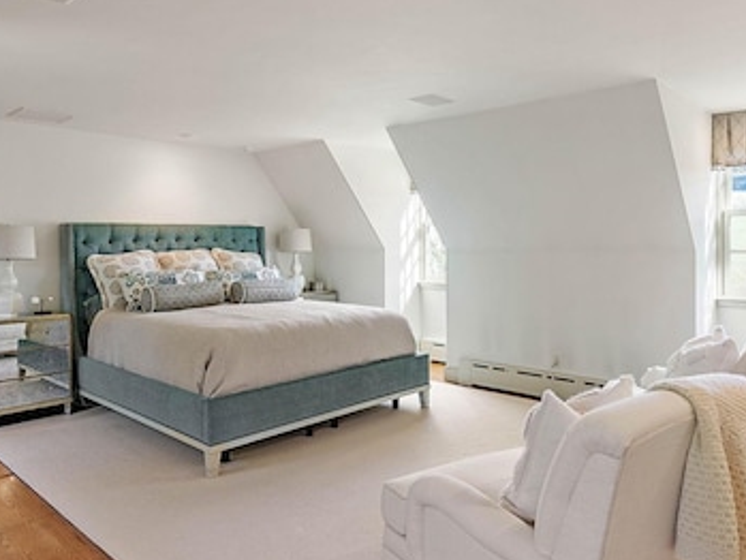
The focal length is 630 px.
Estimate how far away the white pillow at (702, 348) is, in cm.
281.4
